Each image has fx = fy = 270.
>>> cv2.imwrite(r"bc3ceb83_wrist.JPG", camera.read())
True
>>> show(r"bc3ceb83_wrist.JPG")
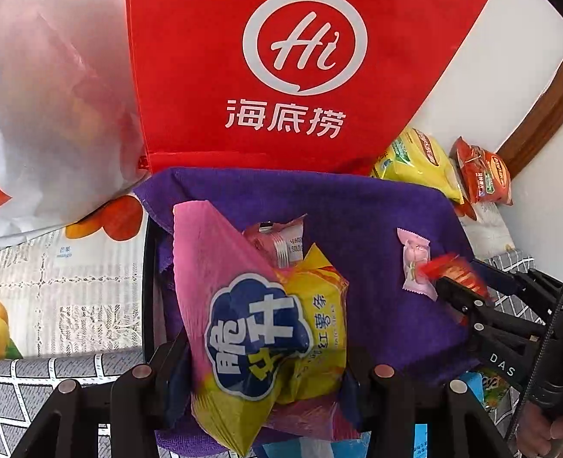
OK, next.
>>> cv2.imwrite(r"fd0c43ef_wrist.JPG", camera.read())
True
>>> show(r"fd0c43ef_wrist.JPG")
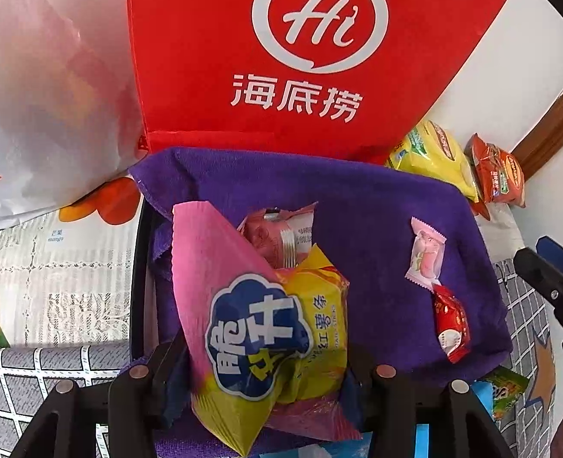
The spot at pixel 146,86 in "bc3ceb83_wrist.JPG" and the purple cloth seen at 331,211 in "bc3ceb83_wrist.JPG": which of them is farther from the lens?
It would be the purple cloth seen at 331,211 in "bc3ceb83_wrist.JPG".
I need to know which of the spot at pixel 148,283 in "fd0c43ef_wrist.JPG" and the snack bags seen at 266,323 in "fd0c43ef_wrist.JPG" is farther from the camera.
The spot at pixel 148,283 in "fd0c43ef_wrist.JPG".
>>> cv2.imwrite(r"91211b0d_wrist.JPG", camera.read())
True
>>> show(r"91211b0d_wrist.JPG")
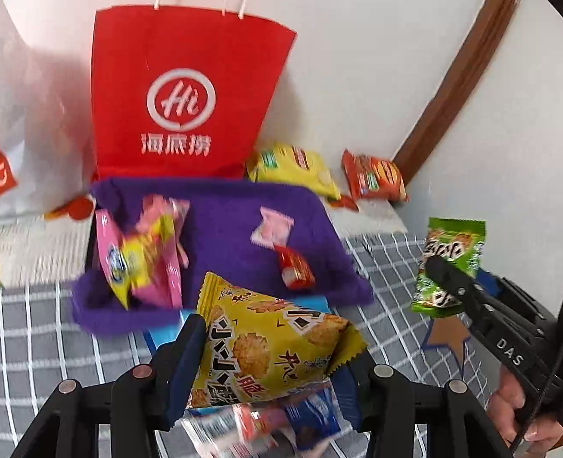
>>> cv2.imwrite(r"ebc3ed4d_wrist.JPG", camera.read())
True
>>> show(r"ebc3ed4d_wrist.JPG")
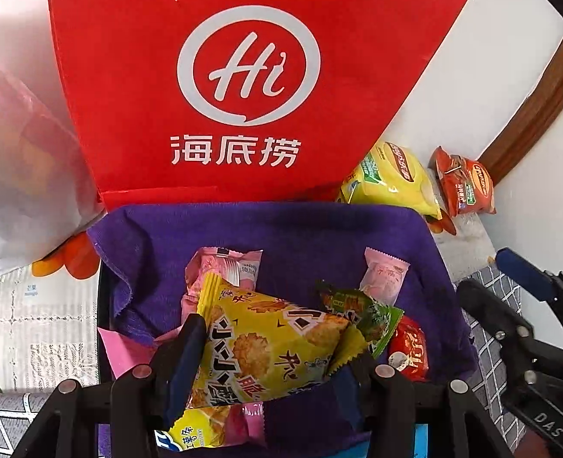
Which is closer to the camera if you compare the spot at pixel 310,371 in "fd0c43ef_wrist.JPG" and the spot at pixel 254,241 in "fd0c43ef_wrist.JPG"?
The nearer one is the spot at pixel 310,371 in "fd0c43ef_wrist.JPG".
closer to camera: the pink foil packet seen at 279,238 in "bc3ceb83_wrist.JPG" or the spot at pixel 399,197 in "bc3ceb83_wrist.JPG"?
The pink foil packet seen at 279,238 in "bc3ceb83_wrist.JPG" is the nearer one.
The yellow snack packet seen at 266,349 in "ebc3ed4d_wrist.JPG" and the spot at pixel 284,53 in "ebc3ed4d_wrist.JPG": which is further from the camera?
It's the spot at pixel 284,53 in "ebc3ed4d_wrist.JPG".
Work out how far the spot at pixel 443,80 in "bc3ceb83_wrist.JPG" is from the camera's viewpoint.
I'd estimate 0.291 m.
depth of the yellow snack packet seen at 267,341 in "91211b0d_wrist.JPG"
It's roughly 0.088 m from the lens.
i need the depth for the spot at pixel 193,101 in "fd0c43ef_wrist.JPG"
It's 0.163 m away.
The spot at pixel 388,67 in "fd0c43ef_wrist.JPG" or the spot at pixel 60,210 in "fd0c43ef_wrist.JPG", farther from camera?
The spot at pixel 60,210 in "fd0c43ef_wrist.JPG" is deeper.
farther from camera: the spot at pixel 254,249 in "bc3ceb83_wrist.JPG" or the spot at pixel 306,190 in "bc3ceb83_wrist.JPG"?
It's the spot at pixel 306,190 in "bc3ceb83_wrist.JPG".
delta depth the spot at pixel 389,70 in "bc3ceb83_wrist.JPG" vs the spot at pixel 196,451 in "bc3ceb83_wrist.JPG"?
By about 0.052 m.
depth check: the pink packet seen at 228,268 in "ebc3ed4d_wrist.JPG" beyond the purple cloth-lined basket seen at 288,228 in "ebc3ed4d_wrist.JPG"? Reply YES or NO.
NO
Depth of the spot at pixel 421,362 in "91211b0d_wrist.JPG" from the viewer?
Looks like 0.325 m.
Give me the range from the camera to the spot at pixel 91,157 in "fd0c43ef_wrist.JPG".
The spot at pixel 91,157 in "fd0c43ef_wrist.JPG" sits about 0.166 m away.
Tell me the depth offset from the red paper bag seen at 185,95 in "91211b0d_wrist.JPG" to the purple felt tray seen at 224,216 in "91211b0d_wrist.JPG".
The purple felt tray seen at 224,216 in "91211b0d_wrist.JPG" sits 0.101 m further back.
